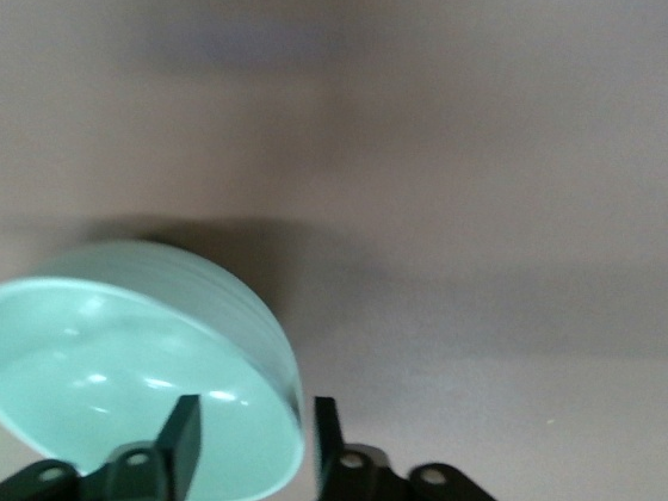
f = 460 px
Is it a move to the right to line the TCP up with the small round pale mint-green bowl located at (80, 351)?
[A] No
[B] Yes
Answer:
A
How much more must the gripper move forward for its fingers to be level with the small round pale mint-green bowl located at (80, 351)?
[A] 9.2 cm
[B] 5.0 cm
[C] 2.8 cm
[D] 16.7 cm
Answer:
B
